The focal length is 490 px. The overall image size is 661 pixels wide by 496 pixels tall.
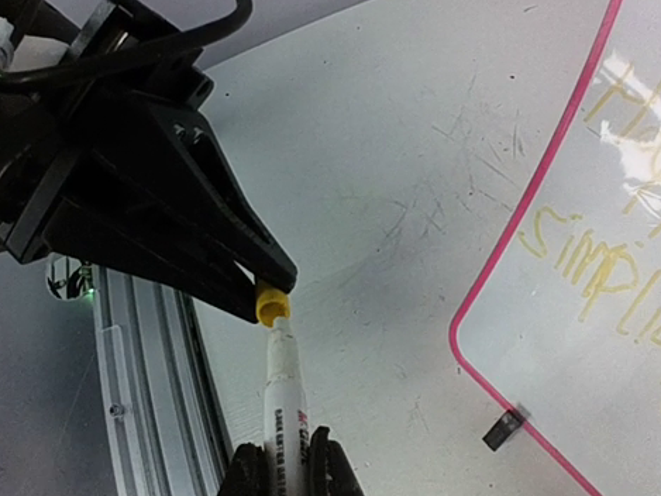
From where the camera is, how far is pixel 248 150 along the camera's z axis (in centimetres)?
52.3

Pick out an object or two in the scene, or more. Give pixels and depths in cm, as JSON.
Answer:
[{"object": "white marker", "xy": [285, 395], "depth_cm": 10.6}]

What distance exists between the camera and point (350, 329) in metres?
0.390

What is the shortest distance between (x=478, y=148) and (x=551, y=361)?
9.62 inches

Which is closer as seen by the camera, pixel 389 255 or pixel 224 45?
pixel 389 255

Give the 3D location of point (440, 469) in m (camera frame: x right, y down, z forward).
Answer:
(0.080, 0.158, 0.317)

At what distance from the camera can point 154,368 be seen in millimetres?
395

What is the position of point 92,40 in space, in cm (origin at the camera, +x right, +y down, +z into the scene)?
(-7.2, -6.3, 12.6)

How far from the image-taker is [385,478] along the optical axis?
1.060 feet

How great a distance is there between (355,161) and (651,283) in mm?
318

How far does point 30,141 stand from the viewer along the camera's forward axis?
3.12 inches

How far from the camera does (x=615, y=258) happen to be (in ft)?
0.757

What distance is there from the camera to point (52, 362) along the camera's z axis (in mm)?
423

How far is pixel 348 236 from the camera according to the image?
43.5 cm

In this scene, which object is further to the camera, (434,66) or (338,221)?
(434,66)

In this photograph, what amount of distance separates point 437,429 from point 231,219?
25.6 cm

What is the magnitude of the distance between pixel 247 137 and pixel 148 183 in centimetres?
41.6

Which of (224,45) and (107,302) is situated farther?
(224,45)
